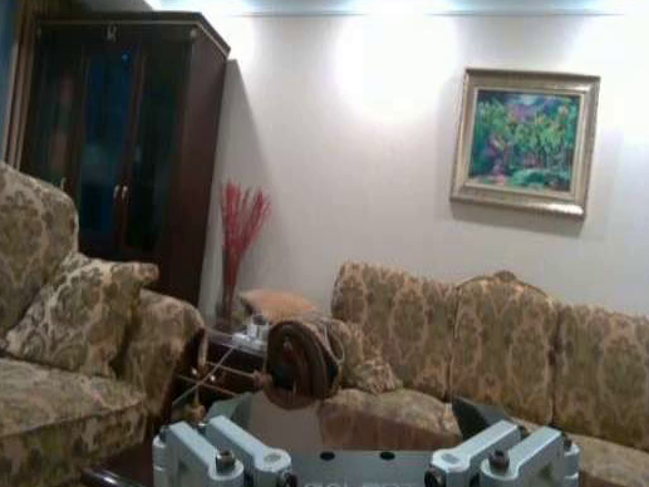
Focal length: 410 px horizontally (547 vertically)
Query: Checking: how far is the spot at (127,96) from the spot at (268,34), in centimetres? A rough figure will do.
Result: Looks like 110 cm.
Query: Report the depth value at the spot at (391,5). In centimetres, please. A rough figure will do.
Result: 294 cm.
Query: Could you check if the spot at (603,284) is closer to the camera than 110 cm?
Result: no
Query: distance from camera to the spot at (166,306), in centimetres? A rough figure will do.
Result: It's roughly 162 cm from the lens.
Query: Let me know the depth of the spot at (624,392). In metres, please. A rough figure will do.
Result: Around 2.00 m.
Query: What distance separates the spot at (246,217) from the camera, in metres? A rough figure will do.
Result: Looks like 3.03 m.
